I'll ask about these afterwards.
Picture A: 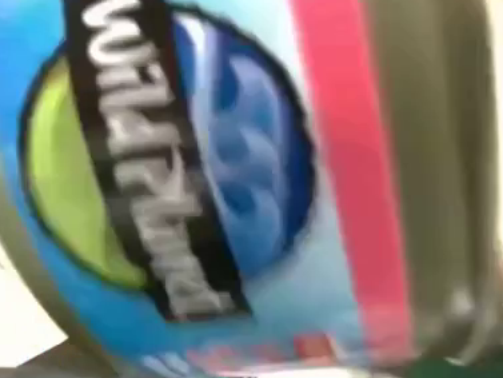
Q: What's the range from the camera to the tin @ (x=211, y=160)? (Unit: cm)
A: 5.5 cm
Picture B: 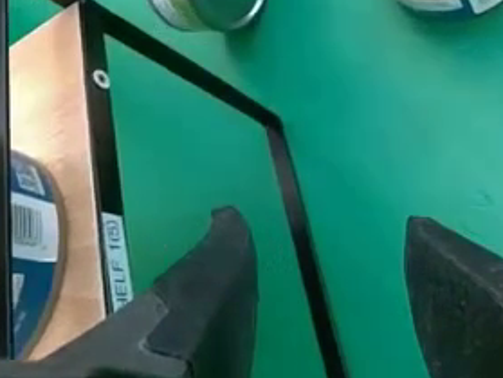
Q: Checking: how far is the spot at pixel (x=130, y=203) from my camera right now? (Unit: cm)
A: 38.2 cm
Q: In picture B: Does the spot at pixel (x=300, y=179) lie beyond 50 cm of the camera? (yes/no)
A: No
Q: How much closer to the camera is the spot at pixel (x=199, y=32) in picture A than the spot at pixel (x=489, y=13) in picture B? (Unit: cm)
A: 23.4 cm
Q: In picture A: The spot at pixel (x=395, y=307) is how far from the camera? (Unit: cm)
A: 6.0 cm
